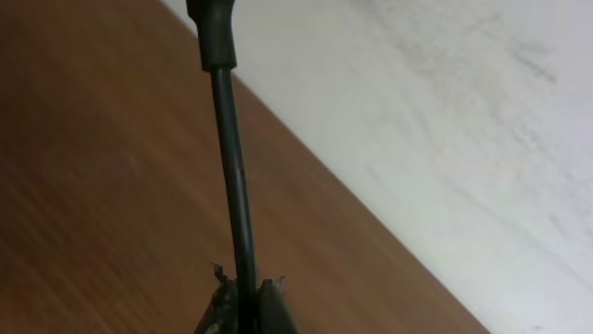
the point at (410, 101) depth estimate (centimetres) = 35.2
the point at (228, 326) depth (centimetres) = 7.2
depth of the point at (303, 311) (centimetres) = 27.6
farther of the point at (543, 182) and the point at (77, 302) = point at (543, 182)
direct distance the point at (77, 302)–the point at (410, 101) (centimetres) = 27.2
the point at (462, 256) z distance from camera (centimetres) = 39.3
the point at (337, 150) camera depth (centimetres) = 39.0
